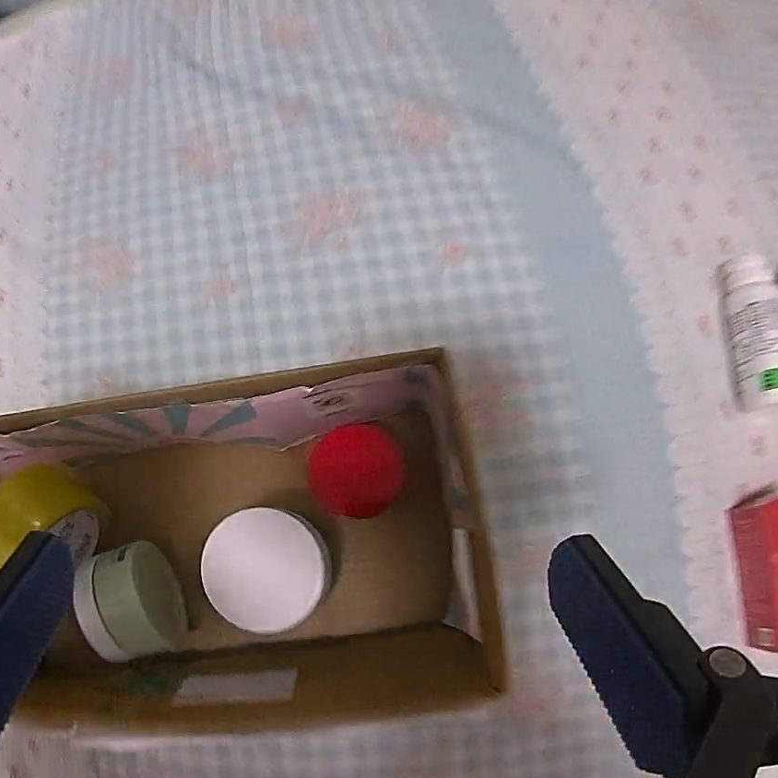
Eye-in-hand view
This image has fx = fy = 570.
What horizontal direction, left or right, takes the white bottle to the white-lidded jar seen at 265,571 in this picture?
Left
Compared with the open cardboard box seen at 352,690, is the yellow tape roll further right or left in the photo?
Left
Camera stays still; the red carton seen at 776,571 moves. Right or left to be horizontally centred?
Left
